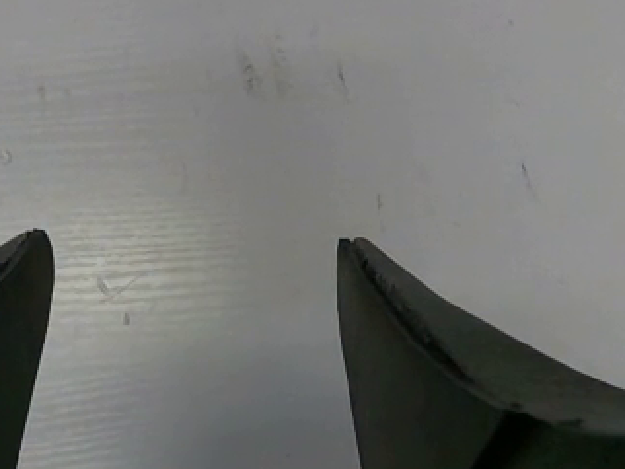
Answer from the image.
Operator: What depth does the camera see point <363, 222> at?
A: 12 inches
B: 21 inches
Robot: A
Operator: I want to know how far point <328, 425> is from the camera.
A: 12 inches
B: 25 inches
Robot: A
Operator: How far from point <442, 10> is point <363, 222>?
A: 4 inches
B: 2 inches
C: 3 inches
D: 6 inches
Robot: A
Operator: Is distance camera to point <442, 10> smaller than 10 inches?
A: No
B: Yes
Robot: A
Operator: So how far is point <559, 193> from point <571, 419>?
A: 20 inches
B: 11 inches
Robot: B
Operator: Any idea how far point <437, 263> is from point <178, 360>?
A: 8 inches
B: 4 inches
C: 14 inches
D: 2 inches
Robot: B
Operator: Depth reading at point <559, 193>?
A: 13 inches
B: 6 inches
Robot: A
